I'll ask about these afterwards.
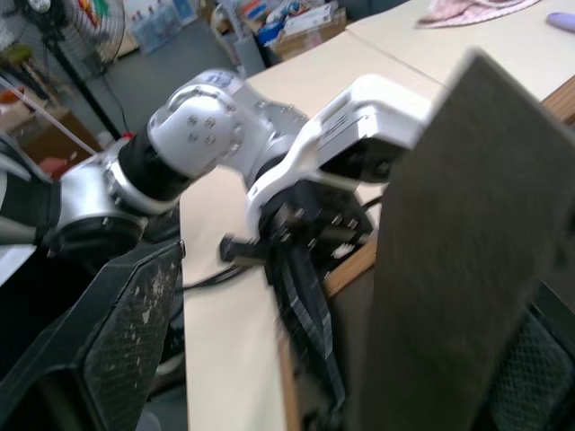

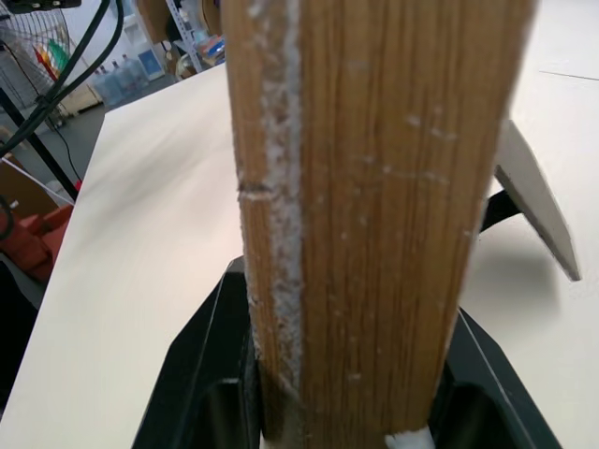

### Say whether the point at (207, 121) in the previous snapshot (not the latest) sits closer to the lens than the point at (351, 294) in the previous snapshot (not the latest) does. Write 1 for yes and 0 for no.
0

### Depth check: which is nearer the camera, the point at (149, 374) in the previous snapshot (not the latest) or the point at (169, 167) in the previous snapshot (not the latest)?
the point at (149, 374) in the previous snapshot (not the latest)

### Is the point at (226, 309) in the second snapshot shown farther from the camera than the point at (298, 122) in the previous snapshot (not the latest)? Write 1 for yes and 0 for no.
0

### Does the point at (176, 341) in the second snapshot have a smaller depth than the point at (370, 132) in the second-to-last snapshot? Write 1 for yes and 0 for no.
1

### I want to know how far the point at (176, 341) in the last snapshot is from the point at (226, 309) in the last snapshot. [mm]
10 mm

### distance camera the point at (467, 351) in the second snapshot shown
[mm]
62 mm

